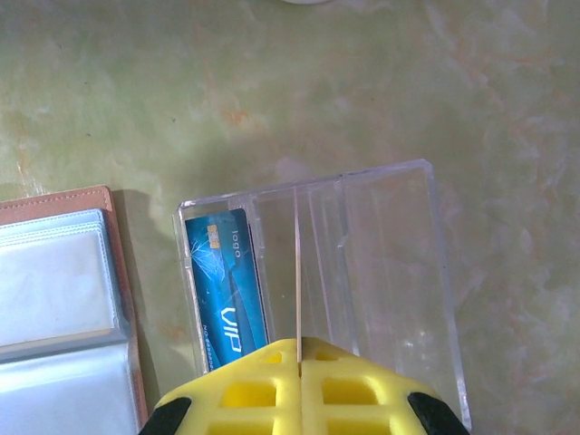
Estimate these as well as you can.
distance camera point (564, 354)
191 mm
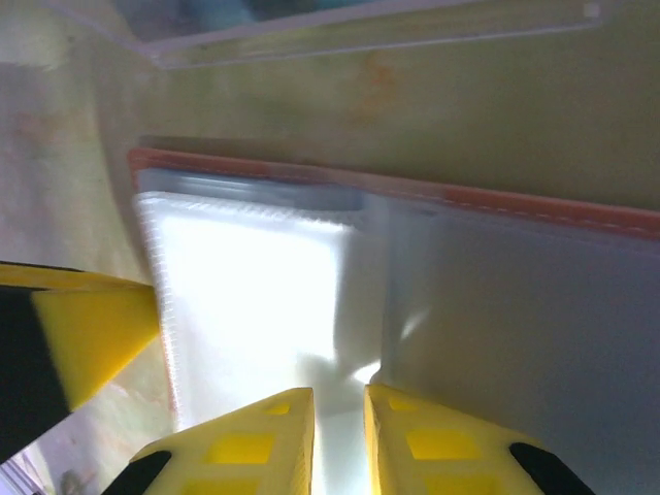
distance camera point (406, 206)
80 mm
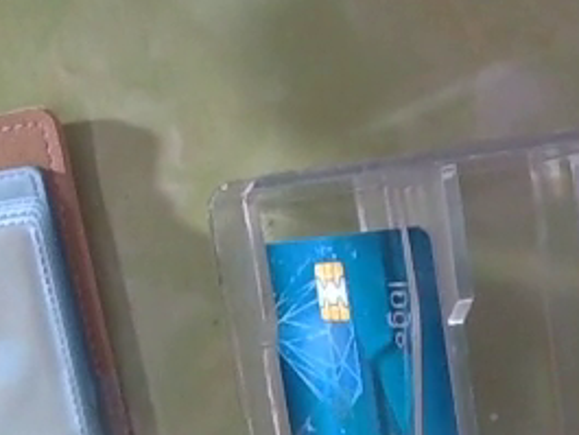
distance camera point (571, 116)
174 mm
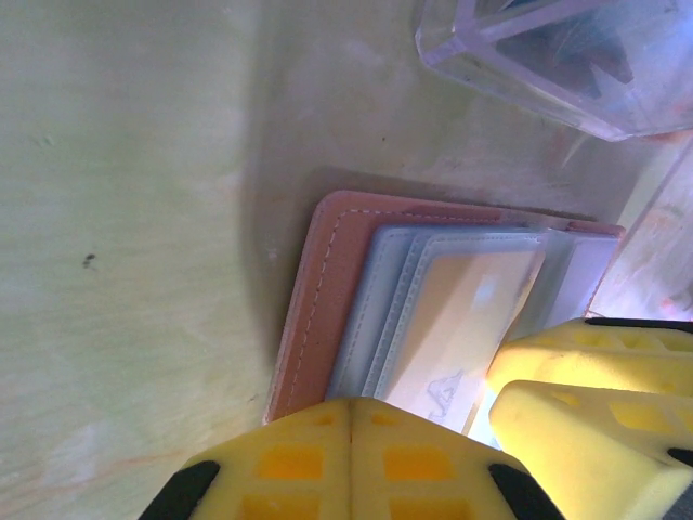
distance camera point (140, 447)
72 mm
